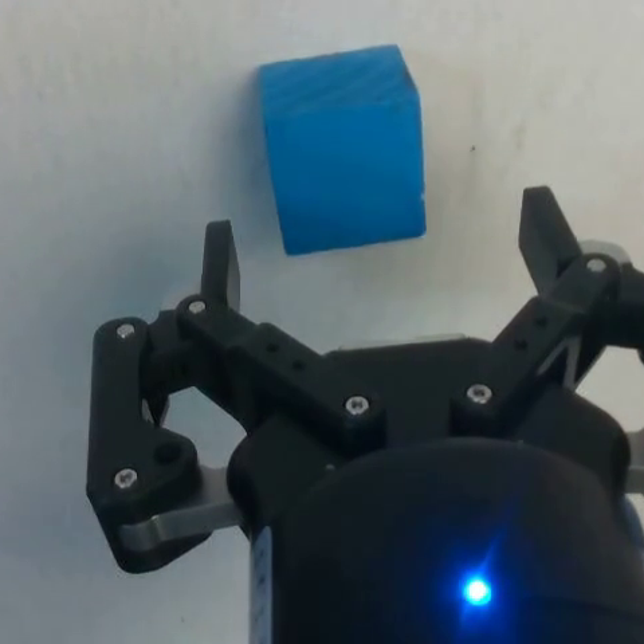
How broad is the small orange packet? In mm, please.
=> Not visible.
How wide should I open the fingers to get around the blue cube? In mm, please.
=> Approximately 48 millimetres.
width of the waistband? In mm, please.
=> Not in this picture.
